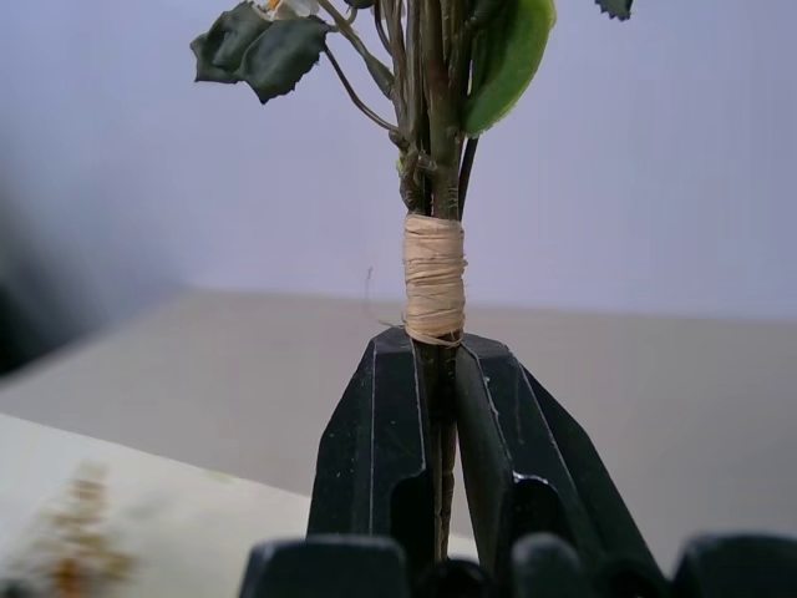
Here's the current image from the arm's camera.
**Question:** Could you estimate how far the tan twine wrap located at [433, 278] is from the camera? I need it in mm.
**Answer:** It's 91 mm away.

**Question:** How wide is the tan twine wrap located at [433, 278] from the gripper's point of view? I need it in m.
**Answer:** Somewhere near 0.011 m.

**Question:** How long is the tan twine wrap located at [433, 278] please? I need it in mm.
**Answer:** Best guess, 23 mm.

